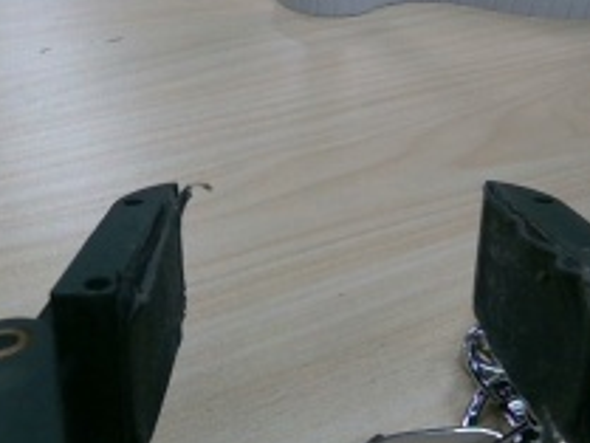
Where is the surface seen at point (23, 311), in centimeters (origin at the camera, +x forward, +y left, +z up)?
(16.4, 7.3, -2.4)

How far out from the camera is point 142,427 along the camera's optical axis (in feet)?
0.26

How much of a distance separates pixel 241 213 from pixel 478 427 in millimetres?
95

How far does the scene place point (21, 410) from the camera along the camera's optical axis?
0.06 metres

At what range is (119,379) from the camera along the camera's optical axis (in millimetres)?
73

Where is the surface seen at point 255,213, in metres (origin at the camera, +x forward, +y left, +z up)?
(0.200, 0.013, 0.003)

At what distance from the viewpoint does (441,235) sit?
196mm

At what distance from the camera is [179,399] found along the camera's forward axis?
14.7cm

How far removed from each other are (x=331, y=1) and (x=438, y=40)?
0.198 feet

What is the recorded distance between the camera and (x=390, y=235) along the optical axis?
0.640 feet

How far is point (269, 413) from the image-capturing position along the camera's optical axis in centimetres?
14.6

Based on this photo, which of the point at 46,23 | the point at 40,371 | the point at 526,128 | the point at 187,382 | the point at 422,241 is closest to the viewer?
the point at 40,371

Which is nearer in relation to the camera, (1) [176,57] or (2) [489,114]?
(2) [489,114]

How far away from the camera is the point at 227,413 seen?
145 mm

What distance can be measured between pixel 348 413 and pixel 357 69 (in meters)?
0.18

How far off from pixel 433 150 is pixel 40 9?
223 mm

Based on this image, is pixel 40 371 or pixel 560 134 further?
pixel 560 134

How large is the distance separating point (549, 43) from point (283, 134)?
165 millimetres

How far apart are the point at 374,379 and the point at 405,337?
1.7 cm

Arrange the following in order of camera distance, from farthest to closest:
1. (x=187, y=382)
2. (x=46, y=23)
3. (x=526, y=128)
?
1. (x=46, y=23)
2. (x=526, y=128)
3. (x=187, y=382)

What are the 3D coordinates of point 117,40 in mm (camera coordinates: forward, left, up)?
(291, 86, 88)

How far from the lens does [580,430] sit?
78mm

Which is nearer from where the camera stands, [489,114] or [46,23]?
[489,114]
